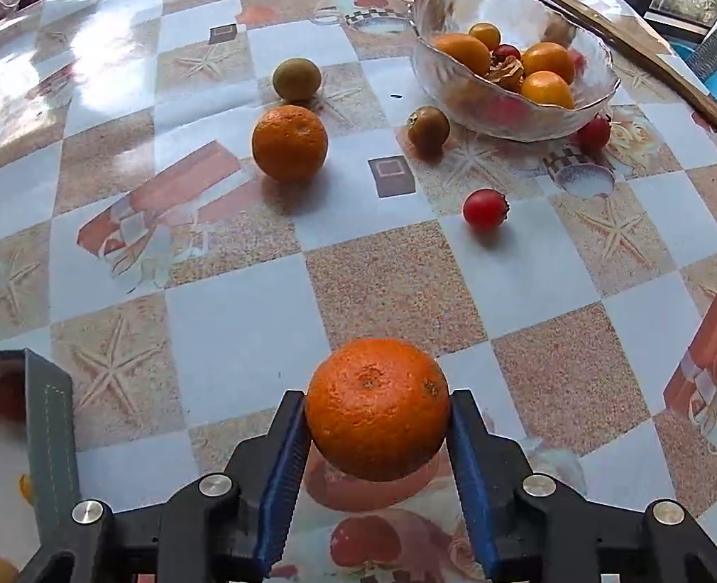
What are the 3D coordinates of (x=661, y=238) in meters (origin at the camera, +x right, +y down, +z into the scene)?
(0.177, -0.031, 0.210)

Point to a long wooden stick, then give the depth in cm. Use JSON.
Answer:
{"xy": [588, 18], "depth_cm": 28.4}

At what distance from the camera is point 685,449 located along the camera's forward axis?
16.2 cm

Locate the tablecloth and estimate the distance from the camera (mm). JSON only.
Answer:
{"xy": [233, 330], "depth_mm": 180}

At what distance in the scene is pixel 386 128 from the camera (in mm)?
229

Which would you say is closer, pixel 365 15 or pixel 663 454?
pixel 663 454

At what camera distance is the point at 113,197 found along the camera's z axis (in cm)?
20.4

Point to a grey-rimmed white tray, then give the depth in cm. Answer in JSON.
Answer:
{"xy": [48, 444], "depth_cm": 13.3}

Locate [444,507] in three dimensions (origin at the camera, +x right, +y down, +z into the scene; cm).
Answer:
(3.3, 8.4, 15.4)

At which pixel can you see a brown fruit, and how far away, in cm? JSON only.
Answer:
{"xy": [429, 128], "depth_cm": 21.0}

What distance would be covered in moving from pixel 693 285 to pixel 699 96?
0.647 feet

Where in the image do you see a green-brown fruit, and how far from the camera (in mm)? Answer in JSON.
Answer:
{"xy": [297, 79], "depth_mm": 220}

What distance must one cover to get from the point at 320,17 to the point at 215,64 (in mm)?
87

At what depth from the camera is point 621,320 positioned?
189 mm

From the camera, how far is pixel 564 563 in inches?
2.15

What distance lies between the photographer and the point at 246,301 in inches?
7.29

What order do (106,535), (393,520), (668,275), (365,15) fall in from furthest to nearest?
(365,15) > (668,275) > (393,520) > (106,535)

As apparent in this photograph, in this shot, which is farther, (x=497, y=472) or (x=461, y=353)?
(x=461, y=353)

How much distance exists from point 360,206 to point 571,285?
110 millimetres

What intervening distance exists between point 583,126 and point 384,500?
215 millimetres

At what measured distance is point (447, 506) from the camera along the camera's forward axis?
154mm

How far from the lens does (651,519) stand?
0.195ft
